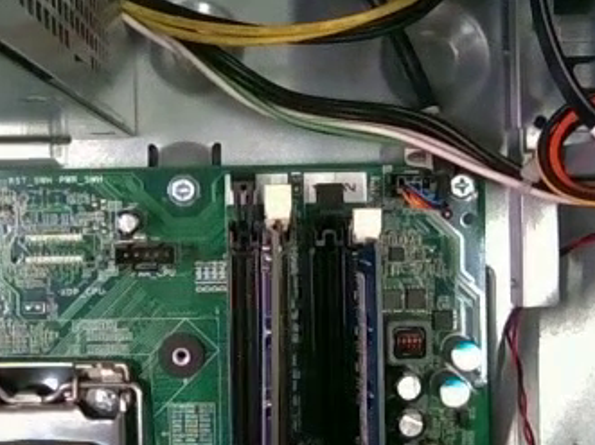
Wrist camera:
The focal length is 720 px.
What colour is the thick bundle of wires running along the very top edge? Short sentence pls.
It's mostly yellow, with some black wires alongside.

The green motherboard located at (71,268) is how far from the camera in cm?
Depth: 18 cm.

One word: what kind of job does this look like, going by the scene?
Assembly

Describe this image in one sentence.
A top-down view inside an open metal computer case, showing part of a green circuit board with memory slots, capacitors and a partly visible CPU socket, with bundles of coloured cables running above and beside it.

